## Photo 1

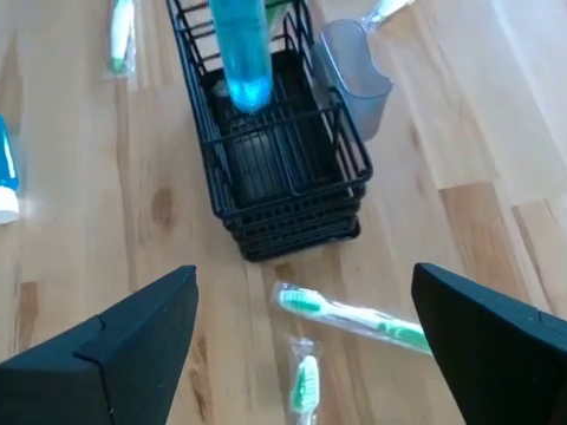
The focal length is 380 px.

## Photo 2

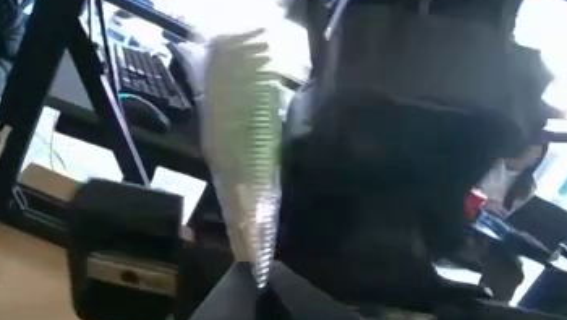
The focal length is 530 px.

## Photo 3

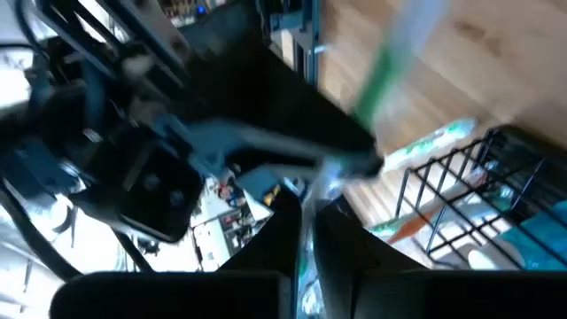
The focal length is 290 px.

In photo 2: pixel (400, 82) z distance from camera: 15.4 centimetres.
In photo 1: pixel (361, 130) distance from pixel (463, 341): 14.5 centimetres.
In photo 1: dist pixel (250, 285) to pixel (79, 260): 12.8 centimetres.
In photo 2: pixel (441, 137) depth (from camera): 15.5 centimetres.
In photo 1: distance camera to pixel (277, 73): 30.6 centimetres.
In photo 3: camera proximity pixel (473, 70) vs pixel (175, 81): Pixel (175, 81).
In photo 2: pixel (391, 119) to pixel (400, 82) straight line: 1.1 centimetres.
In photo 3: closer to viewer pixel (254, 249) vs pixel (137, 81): Pixel (254, 249).
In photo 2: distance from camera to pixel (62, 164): 74.2 centimetres.
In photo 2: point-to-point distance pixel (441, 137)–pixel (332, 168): 3.2 centimetres.
